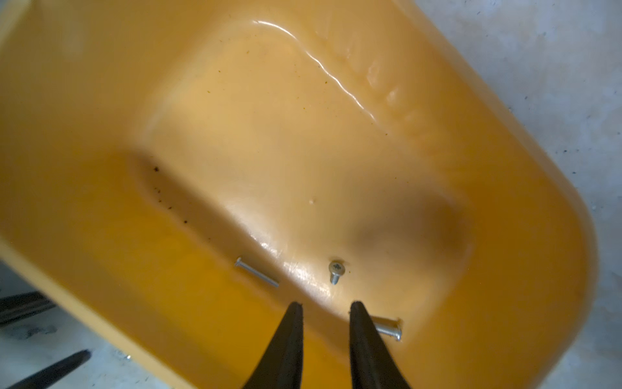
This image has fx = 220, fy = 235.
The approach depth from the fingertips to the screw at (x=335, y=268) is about 5 cm.
